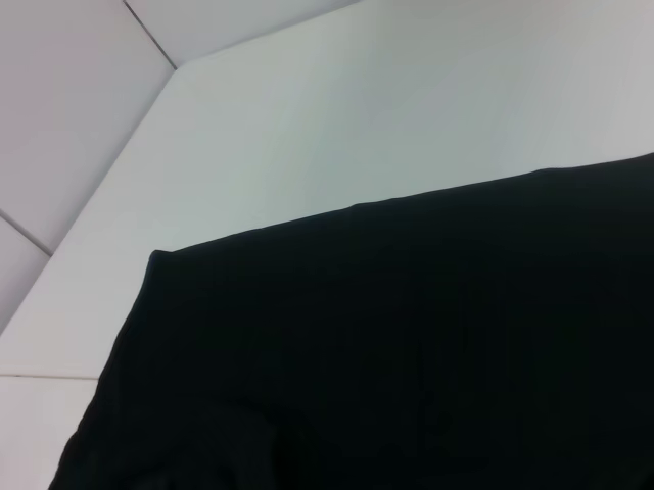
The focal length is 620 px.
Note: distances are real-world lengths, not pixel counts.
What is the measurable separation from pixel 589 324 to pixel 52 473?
1.510 ft

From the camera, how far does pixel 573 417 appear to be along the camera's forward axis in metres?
0.357

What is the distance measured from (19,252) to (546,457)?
2.246 ft

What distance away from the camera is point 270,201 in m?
0.647

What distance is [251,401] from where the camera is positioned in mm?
482

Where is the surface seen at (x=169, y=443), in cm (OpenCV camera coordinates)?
(-13.1, 15.7, 49.8)

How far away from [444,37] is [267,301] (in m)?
0.359

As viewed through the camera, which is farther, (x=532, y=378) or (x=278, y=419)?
(x=278, y=419)

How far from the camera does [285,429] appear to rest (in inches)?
17.76

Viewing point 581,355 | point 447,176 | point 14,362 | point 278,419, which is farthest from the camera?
point 14,362

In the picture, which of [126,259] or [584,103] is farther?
[126,259]

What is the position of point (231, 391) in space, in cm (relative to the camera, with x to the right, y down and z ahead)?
(-8.2, 11.6, 49.9)

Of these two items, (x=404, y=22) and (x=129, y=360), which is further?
(x=404, y=22)

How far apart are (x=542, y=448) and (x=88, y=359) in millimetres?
456

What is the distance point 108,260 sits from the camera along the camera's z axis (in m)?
0.732

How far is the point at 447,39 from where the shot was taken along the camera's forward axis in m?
0.677

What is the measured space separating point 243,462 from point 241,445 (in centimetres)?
1.4

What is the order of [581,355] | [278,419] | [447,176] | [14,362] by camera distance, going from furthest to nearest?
[14,362]
[447,176]
[278,419]
[581,355]

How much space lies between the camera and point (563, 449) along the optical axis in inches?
13.70

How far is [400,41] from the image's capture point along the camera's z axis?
0.721m

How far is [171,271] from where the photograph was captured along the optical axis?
2.093ft

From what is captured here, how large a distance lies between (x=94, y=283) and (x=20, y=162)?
206mm

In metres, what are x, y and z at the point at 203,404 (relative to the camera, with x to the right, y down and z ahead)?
(-0.105, 0.128, 0.505)
